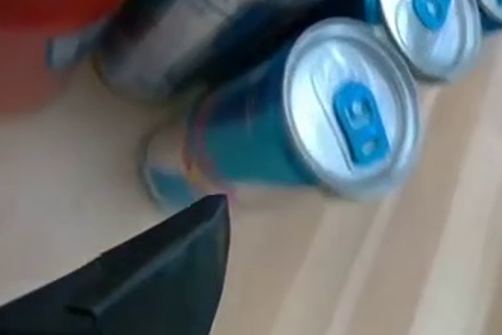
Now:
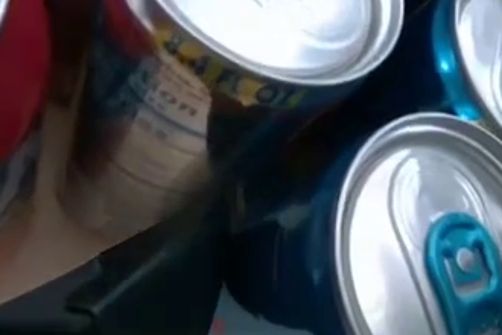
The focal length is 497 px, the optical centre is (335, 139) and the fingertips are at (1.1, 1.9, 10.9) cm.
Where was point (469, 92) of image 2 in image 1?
[380, 16]
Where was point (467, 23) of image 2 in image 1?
out of view
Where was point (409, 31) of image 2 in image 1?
out of view
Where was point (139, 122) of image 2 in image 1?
[188, 1]
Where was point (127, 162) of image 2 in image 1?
[170, 27]
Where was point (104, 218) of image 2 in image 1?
[133, 72]
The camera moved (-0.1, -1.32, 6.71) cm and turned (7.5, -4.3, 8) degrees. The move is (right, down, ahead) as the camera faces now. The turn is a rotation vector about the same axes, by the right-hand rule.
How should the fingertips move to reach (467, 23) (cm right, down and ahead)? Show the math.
Match in image 1: out of view, so can't triangulate
Depth by eye: about 10.8 cm
Right of the camera = (x - centre x) * depth / focal length = (467 - 335) * 10.8 / 497 = 2.9 cm
Down from the camera = (y - centre y) * depth / focal length = (23 - 139) * 10.8 / 497 = -2.5 cm
Offset = (right, down, depth) - fingertips = (2.9, -2.5, 10.8) - (1.1, 1.9, 10.9) = (1.8, -4.4, -0.1) cm
Between the fingers? no
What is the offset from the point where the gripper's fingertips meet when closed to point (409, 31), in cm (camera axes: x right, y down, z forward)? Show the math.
Match in image 1: out of view, so can't triangulate
Depth by eye: about 11.3 cm
Right of the camera = (x - centre x) * depth / focal length = (409 - 335) * 11.3 / 497 = 1.7 cm
Down from the camera = (y - centre y) * depth / focal length = (31 - 139) * 11.3 / 497 = -2.5 cm
Offset = (right, down, depth) - fingertips = (1.7, -2.5, 11.3) - (1.1, 1.9, 10.9) = (0.6, -4.4, 0.4) cm
Between the fingers? no
